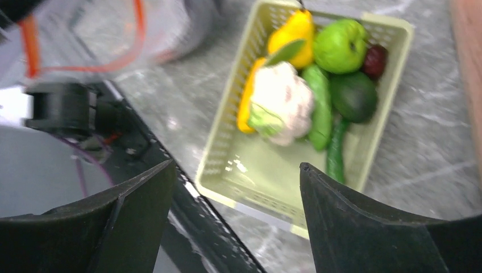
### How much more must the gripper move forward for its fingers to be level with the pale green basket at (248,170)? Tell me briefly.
Something like 139 mm.

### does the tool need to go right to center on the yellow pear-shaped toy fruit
yes

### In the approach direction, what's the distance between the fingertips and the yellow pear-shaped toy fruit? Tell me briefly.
Around 243 mm forward.

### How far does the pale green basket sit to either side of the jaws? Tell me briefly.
Maybe 11 mm to the right.

